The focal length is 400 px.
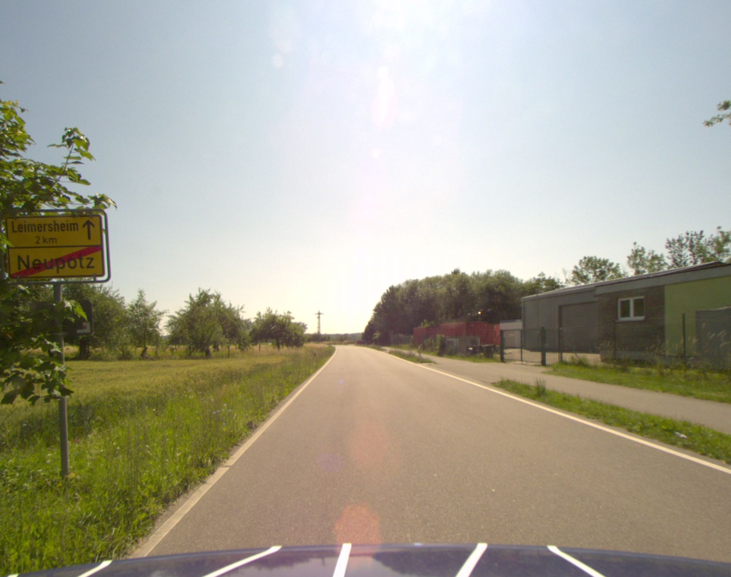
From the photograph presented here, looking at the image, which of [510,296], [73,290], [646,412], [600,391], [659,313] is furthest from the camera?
[510,296]

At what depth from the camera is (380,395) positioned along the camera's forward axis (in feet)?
38.0

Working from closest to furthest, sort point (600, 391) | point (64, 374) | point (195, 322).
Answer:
point (600, 391) → point (64, 374) → point (195, 322)

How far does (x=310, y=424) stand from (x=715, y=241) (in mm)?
74381

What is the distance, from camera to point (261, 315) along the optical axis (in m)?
46.1

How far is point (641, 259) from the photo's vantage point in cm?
6455

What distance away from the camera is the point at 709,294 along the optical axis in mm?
16446

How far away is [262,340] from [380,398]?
37.7 m

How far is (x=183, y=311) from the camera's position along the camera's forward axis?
4355 cm

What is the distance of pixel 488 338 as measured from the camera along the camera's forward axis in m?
39.3

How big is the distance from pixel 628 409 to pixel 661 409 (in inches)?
22.9

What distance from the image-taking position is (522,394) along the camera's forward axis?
1058cm

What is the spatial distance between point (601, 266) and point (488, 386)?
2803 inches

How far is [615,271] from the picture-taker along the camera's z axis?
65.8 meters

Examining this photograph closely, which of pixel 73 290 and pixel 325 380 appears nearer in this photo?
pixel 73 290

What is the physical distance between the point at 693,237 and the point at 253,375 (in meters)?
68.3

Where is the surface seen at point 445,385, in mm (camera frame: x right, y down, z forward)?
(2661, 3361, 13477)

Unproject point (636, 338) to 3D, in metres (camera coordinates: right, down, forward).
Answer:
(12.62, 2.47, 19.26)

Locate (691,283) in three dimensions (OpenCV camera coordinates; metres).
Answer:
(13.16, -0.07, 17.11)

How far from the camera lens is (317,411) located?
913 cm

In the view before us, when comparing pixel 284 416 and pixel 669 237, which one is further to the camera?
pixel 669 237

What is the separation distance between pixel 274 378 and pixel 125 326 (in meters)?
22.9

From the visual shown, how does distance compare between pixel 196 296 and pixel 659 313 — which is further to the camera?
pixel 196 296
